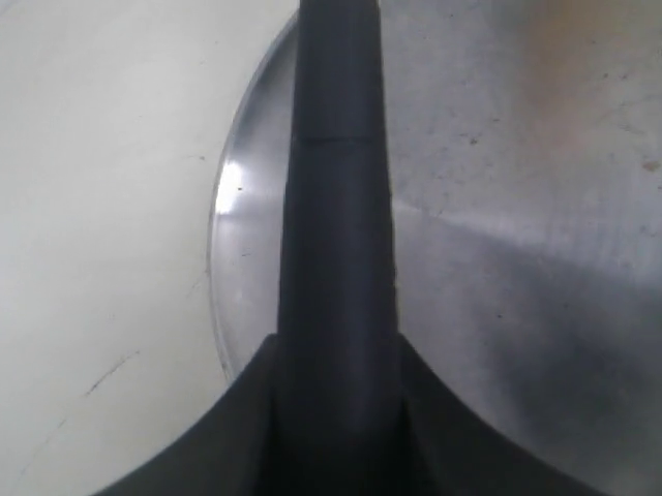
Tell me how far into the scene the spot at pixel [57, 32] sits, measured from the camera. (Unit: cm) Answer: 44.5 cm.
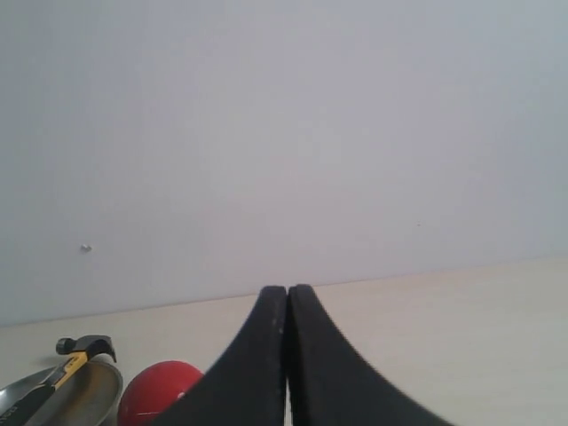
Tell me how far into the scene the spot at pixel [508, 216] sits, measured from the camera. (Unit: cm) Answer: 64.6 cm.
